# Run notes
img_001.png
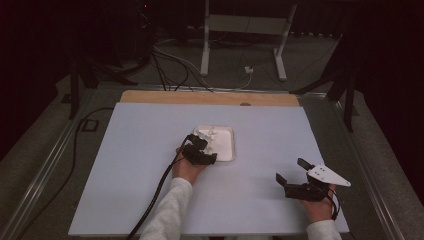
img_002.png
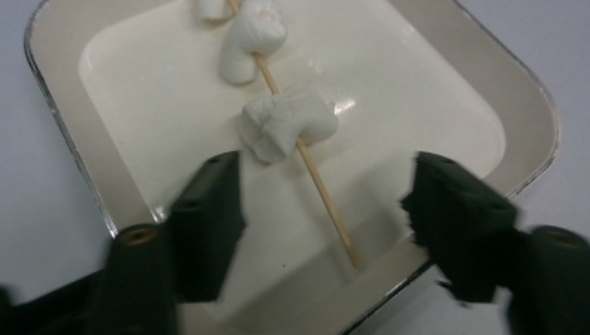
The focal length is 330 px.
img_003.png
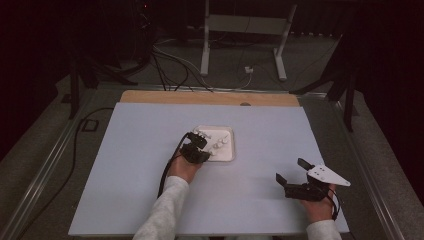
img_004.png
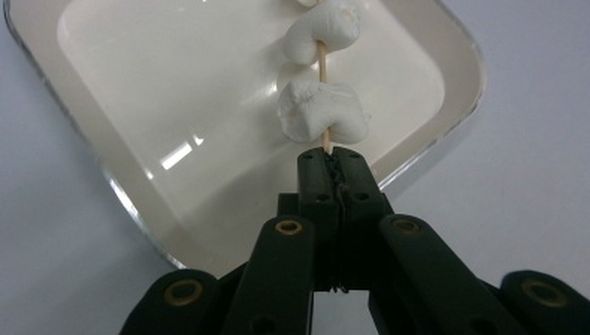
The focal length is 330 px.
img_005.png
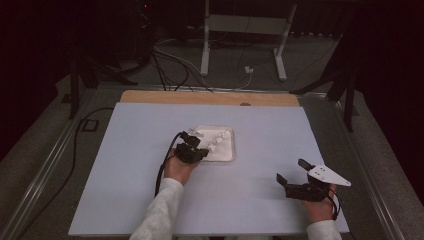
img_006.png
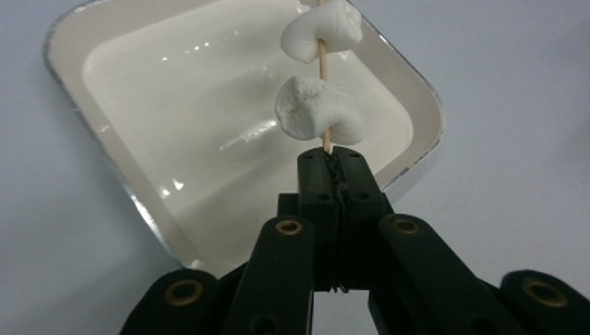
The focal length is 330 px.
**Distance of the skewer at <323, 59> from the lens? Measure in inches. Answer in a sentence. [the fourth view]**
From where the picture was taken, the skewer at <323, 59> is about 4.7 inches away.

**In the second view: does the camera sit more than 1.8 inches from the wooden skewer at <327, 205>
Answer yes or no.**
yes

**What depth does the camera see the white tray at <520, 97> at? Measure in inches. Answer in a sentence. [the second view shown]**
Seen from the camera, the white tray at <520, 97> lies at a depth of 4.9 inches.

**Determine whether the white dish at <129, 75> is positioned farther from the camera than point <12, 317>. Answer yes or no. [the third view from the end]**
yes

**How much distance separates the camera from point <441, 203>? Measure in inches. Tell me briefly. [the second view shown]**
The camera depth at point <441, 203> is 3.0 inches.

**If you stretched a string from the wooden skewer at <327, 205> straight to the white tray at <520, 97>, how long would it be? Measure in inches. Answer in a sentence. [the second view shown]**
The estimated distance from the white tray at <520, 97> to the wooden skewer at <327, 205> is 3.4 inches.

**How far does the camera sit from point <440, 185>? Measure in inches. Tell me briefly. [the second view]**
Point <440, 185> lies at roughly 3.0 inches from the camera.

